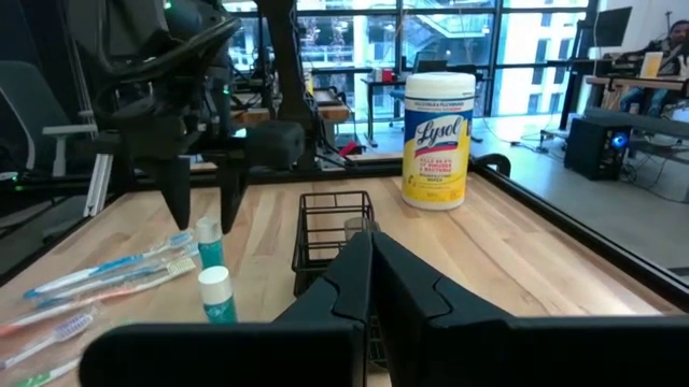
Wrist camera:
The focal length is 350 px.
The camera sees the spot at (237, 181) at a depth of 33.8 centimetres.
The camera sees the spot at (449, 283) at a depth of 7.2 centimetres.
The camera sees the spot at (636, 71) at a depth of 307.7 centimetres.
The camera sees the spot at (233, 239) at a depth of 50.9 centimetres.
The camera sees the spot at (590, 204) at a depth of 250.5 centimetres.
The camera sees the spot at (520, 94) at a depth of 482.8 centimetres.
